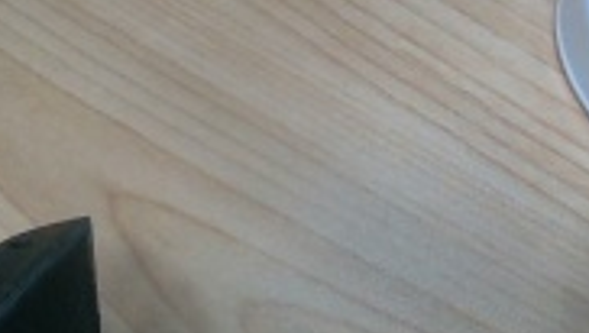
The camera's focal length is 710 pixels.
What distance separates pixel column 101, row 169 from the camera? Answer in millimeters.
About 122 mm
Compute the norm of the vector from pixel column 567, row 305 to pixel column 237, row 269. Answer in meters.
About 0.051 m
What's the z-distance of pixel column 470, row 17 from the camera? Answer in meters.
About 0.137 m
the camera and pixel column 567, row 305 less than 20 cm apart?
Yes
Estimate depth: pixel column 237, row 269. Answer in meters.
About 0.110 m
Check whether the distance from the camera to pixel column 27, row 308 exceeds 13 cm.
No
